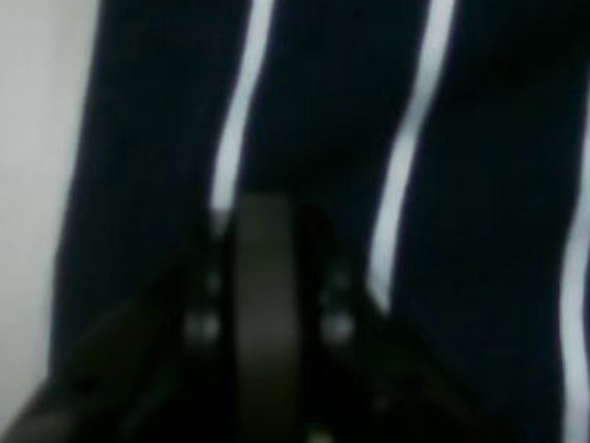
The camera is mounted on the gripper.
distance camera to pixel x=584, y=156: 13.6 cm
range pixel x=233, y=76 to pixel x=198, y=191: 1.9 cm
estimated depth of pixel x=233, y=76: 13.1 cm
viewer distance to pixel x=360, y=133: 13.1 cm
point-to-point distance pixel x=535, y=47–pixel x=297, y=104: 4.2 cm
